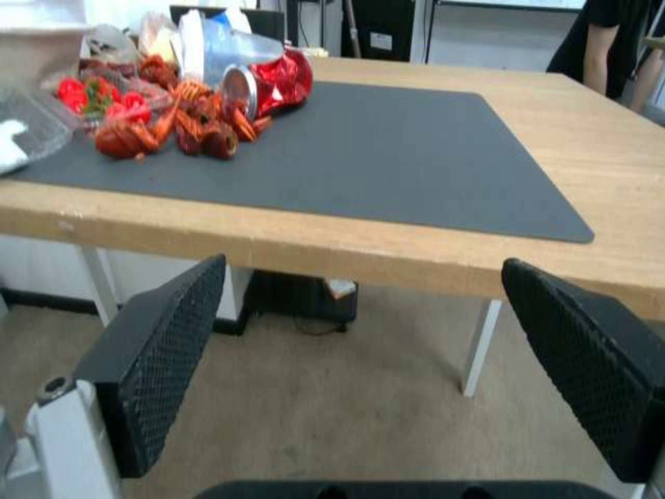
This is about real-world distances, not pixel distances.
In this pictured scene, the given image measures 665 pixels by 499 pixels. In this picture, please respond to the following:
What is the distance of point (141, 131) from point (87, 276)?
960mm

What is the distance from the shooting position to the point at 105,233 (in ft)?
0.880

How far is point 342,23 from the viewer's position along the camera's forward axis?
2602mm

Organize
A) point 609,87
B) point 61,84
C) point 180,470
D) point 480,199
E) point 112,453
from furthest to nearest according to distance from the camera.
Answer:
point 609,87 → point 180,470 → point 61,84 → point 480,199 → point 112,453

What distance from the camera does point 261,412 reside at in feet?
3.359

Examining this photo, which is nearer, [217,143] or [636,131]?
[217,143]

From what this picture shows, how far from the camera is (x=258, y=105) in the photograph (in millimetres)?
412

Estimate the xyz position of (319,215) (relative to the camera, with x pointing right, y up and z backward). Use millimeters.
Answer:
(-11, 21, -279)

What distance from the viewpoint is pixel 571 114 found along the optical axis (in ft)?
1.764

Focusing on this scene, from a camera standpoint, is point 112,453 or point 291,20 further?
point 291,20

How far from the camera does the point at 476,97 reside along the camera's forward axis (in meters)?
0.567

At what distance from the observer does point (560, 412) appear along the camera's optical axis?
3.468 feet

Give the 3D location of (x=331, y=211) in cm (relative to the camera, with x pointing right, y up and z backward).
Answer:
(-0.1, 2.4, -28.3)

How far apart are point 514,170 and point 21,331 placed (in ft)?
5.231

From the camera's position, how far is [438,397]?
108.2 centimetres

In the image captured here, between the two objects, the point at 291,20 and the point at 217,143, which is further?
the point at 291,20

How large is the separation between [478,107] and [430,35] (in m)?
2.201

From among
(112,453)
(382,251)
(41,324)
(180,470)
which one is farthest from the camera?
(41,324)

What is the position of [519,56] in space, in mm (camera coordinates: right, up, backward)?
(1458, 1136, -2608)

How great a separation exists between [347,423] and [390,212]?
0.832 meters

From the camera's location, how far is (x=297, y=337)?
1237mm

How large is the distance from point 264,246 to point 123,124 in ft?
0.637

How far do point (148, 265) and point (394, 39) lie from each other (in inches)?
86.45
